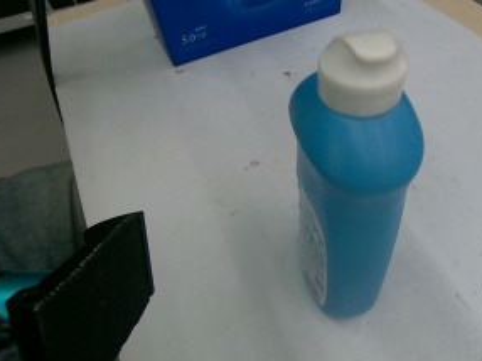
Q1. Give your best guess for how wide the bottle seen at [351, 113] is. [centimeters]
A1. approximately 5.3 centimeters

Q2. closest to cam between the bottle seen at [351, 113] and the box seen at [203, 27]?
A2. the bottle

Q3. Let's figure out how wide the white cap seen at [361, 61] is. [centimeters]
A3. approximately 3.0 centimeters

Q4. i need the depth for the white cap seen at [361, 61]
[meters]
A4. approximately 0.122 meters

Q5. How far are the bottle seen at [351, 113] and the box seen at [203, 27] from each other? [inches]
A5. approximately 14.7 inches

